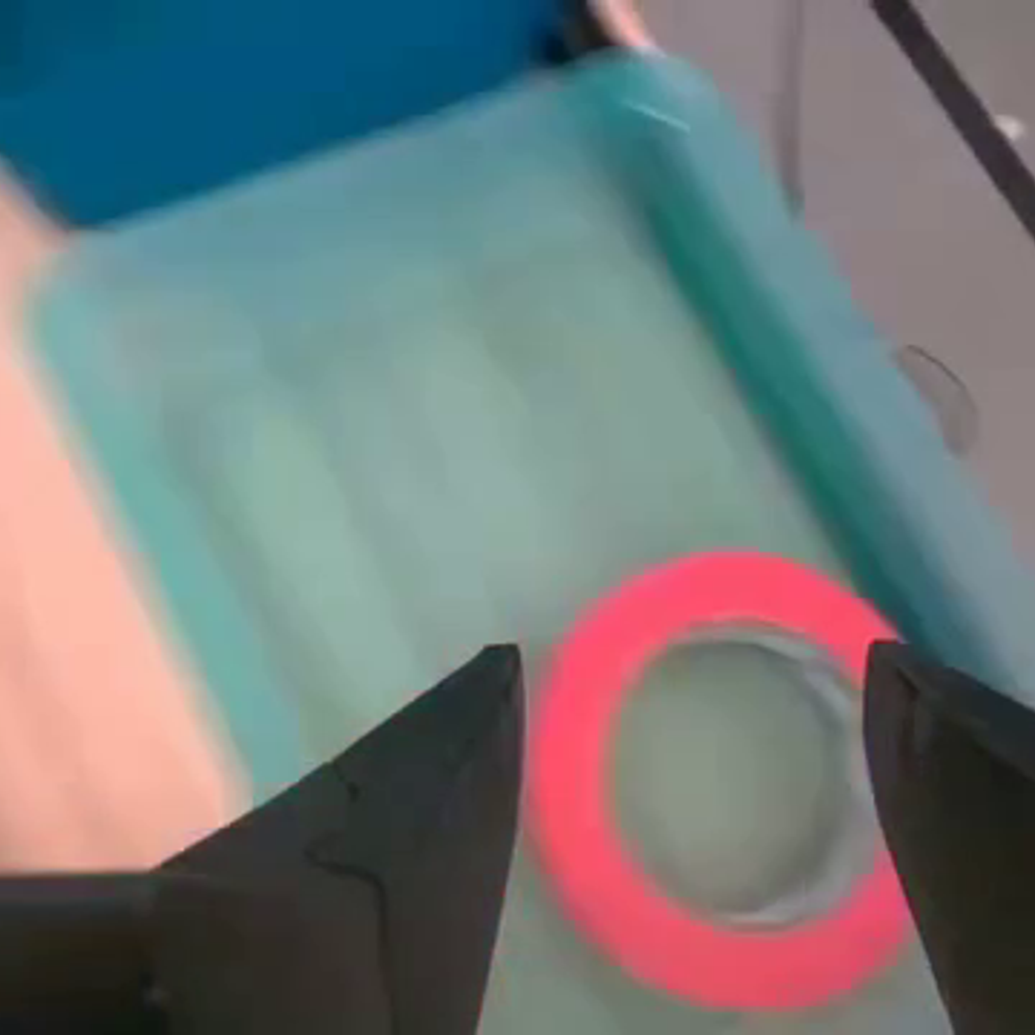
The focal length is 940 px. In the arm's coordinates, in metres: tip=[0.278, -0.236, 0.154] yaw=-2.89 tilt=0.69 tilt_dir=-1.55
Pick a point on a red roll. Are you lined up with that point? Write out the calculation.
Red roll: pixel (731, 967)
Going straight down, the gripper lands at: (552, 756)
Error right in the picture ≈ 0.047 m
Error up in the picture ≈ -0.051 m
Picture right, in the arm's axes = (cos(yaw), sin(yaw)) = (cos(-2.89), sin(-2.89)) = (-0.969, -0.249)
Picture up, in the arm's axes = (-sin(yaw), cos(yaw)) = (0.249, -0.969)
Move = error right · picture right + error up · picture up = 0.047 · (-0.969, -0.249) + (-0.051) · (0.249, -0.969) = (-0.058, 0.038) m
Goal = tip + move = (0.278, -0.236) + (-0.058, 0.038) = (0.220, -0.198) m
Distance to move = √((-0.058)² + 0.038²) = 0.069 m
Lined up (within 0.02 m)? 0.069 ≥ 0.02, so no
